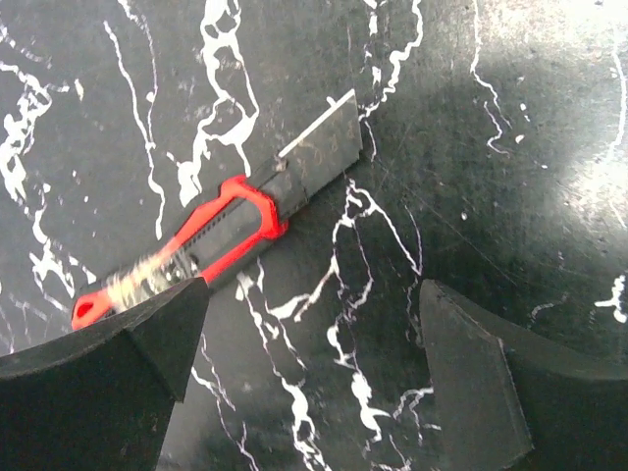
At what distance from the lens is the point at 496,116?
12.7cm

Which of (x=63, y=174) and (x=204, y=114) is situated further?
(x=63, y=174)

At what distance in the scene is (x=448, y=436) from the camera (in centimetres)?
11.4

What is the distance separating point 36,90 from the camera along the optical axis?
19.3cm

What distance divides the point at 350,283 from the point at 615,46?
4.35 inches

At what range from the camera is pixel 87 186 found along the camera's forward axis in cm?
20.0

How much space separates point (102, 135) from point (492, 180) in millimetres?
159

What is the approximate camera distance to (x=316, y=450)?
0.665ft

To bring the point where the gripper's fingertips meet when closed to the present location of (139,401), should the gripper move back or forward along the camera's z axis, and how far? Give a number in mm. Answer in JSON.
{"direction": "back", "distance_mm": 50}

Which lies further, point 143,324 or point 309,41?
point 309,41

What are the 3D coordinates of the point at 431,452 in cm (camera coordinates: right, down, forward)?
(5.0, 9.3, 17.7)

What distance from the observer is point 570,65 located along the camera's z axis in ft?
0.378

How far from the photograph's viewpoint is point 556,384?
0.197ft

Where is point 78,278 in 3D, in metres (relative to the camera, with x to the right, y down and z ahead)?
(-0.122, 0.022, 0.224)

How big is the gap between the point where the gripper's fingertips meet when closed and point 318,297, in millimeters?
24

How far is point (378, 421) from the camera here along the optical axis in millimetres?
183

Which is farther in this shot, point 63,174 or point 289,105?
point 63,174

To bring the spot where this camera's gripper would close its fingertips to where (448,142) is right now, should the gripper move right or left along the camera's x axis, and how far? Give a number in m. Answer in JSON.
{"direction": "right", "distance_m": 0.044}

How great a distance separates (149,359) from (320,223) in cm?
7.9

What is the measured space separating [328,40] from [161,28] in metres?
0.066

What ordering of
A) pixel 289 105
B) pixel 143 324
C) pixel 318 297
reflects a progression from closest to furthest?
1. pixel 143 324
2. pixel 289 105
3. pixel 318 297

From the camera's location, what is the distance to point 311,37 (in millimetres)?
140

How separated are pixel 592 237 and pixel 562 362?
7.3 centimetres

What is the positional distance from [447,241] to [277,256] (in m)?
0.068

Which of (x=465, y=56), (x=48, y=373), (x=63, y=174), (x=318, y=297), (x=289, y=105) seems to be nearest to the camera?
(x=48, y=373)

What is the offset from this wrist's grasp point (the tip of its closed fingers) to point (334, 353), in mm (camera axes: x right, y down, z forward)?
(10, 31, 30)

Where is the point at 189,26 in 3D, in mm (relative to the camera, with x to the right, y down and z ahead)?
(-44, -75, 155)
